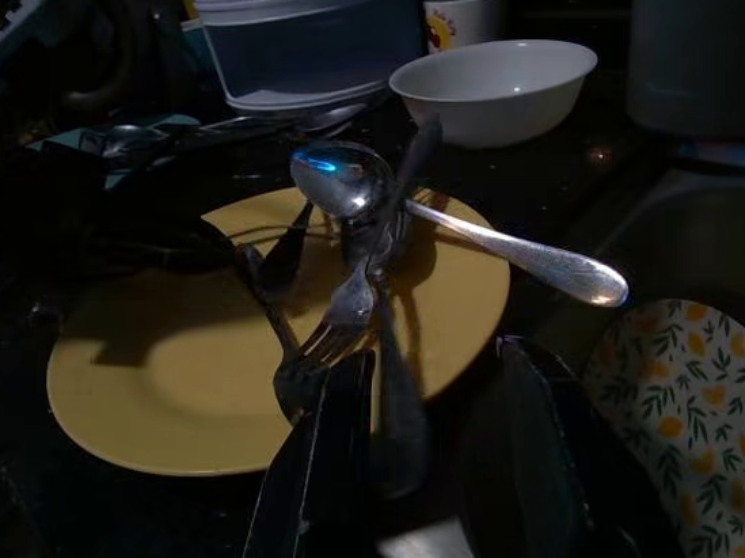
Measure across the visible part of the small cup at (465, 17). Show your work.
Actual size: about 7.6 cm
Edge pixels: (426, 23), (505, 12)
Size in pixels = sqrt((505 - 426)^2 + (23 - 12)^2) = 80 px
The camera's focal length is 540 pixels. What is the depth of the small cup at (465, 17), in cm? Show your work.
Distance from the camera = focal length * actual size / size in pixels = 540 * 7.6 / 80 = 51.3 cm
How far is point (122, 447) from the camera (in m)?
0.196
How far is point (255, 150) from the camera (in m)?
0.472
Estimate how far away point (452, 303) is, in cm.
22.9
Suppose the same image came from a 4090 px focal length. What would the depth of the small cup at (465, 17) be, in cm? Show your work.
Distance from the camera = focal length * actual size / size in pixels = 4090 * 7.6 / 80 = 388.6 cm
